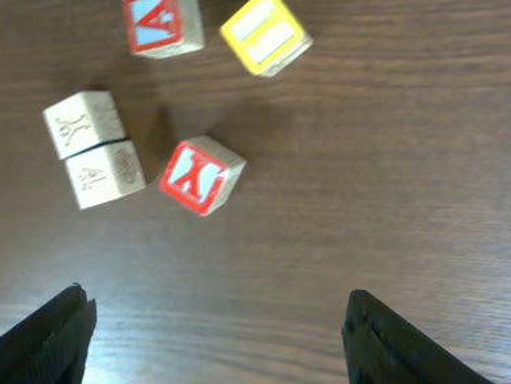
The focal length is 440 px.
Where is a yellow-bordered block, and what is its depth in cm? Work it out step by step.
Pixel: (267, 38)
Edges: (238, 56), (291, 14)
Apparent size = √((291 - 238)² + (56 - 14)²) = 68 px
Actual size ≈ 3.1 cm
Depth = focal length · actual size / apparent size = 440 · 3.1 / 68 = 20.1 cm
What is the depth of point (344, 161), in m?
0.229
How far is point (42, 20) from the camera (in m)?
0.281
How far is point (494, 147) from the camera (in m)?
0.205
